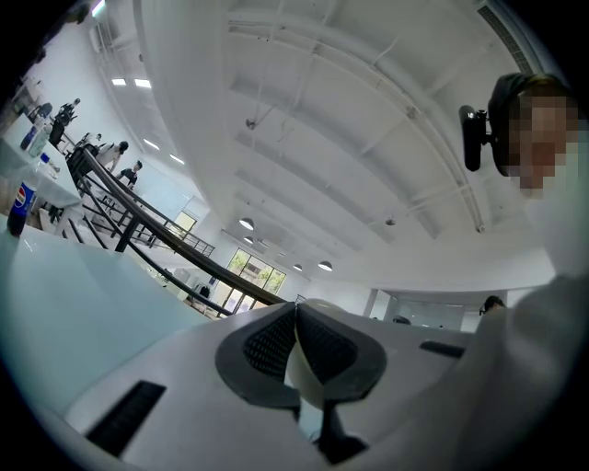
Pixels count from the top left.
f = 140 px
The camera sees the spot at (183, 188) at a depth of 468.5 cm.
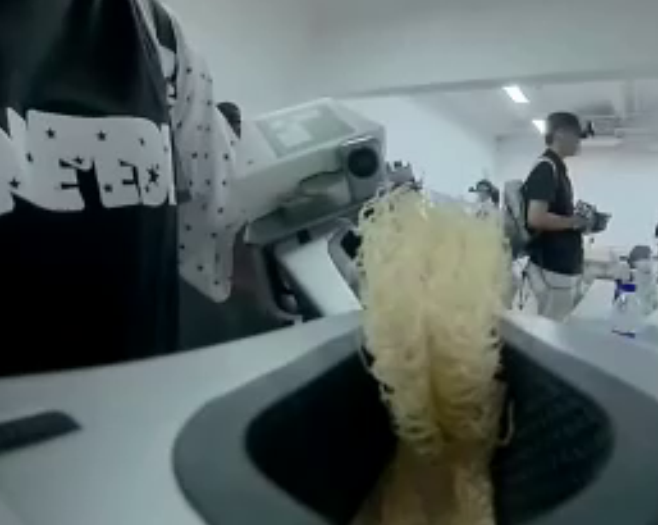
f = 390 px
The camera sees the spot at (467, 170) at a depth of 512.5 cm.
